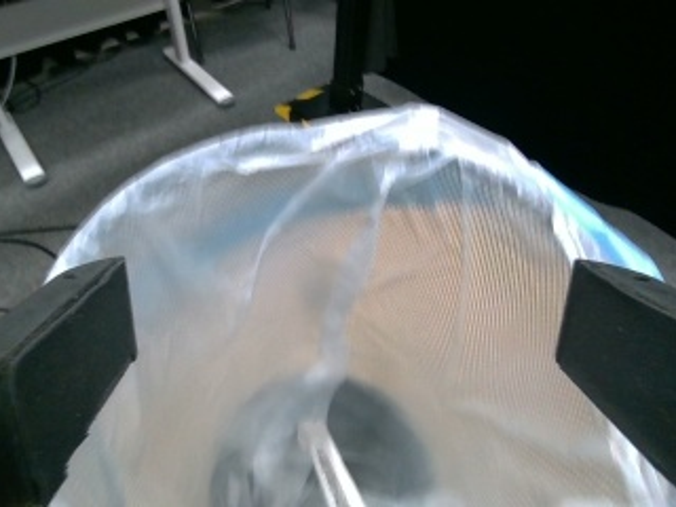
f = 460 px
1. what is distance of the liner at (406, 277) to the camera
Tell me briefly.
Its depth is about 0.3 m.
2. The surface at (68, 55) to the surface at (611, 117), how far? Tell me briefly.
Looks like 2.1 m.
